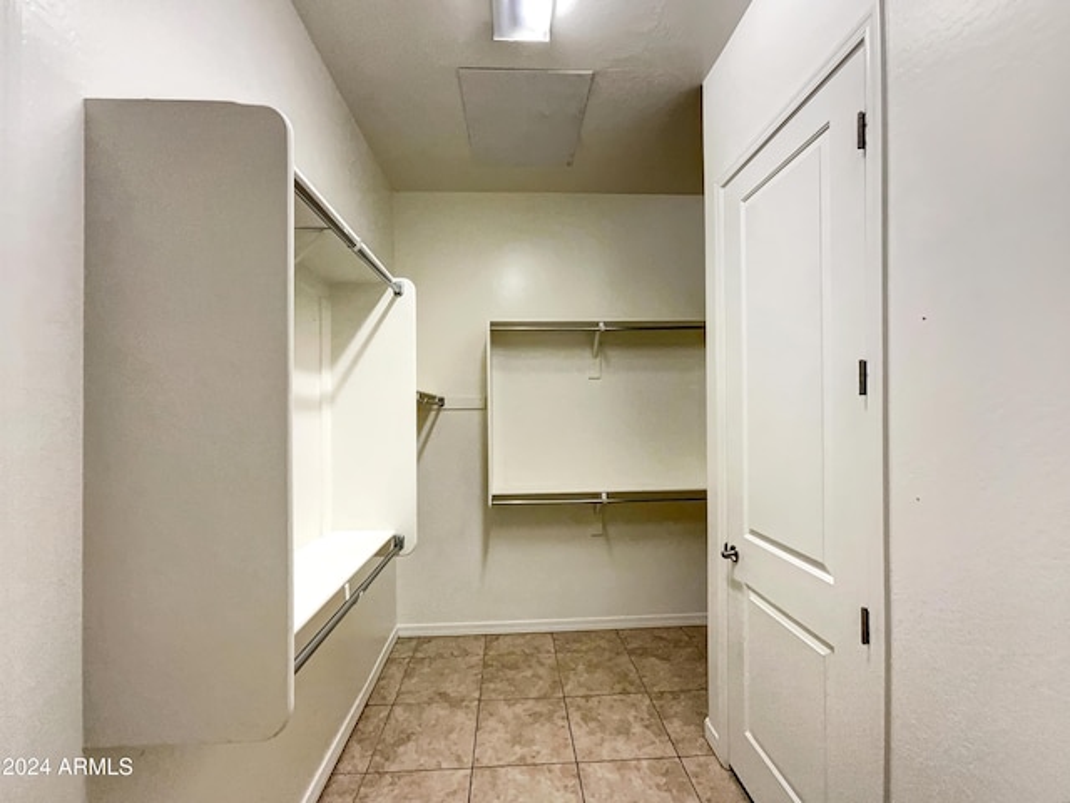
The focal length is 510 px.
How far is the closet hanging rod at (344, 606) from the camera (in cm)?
123.9
